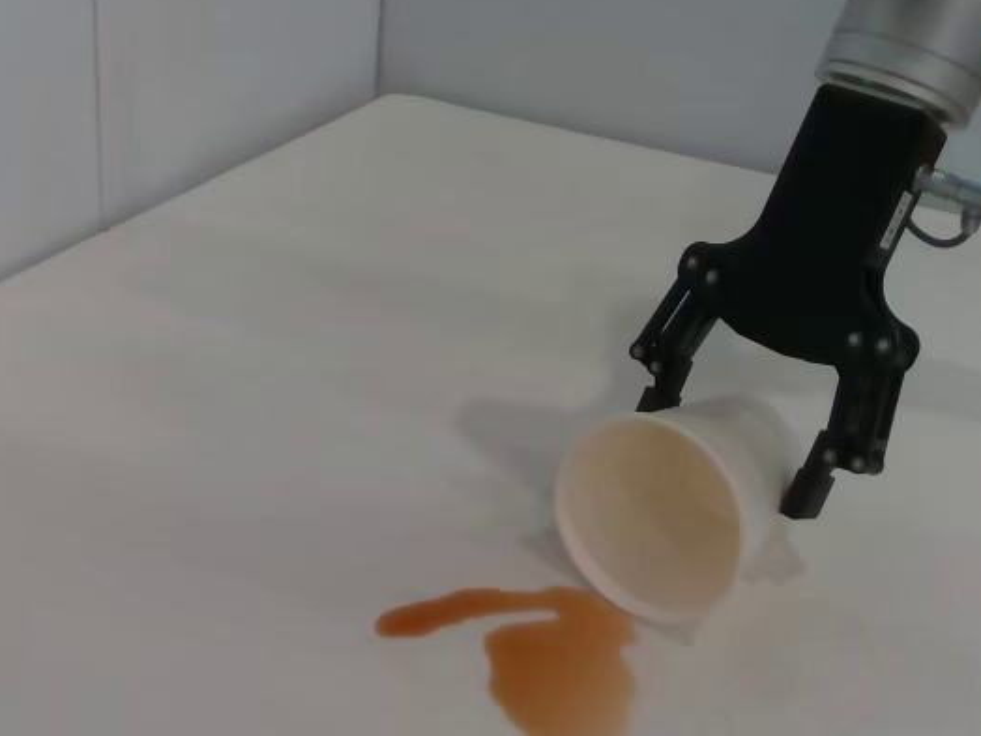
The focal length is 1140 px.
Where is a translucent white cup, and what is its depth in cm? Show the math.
Location: (669, 497)
Endpoints: (562, 537), (781, 497)
Size in the image = sqrt((781 - 562)**2 + (537 - 497)**2) = 223 px
True size ~ 8.0 cm
Depth = focal length * true size / size in the image = 1140 * 8.0 / 223 = 40.9 cm
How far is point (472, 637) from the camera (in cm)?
37.9
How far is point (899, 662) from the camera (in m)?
0.399
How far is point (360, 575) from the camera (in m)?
0.400
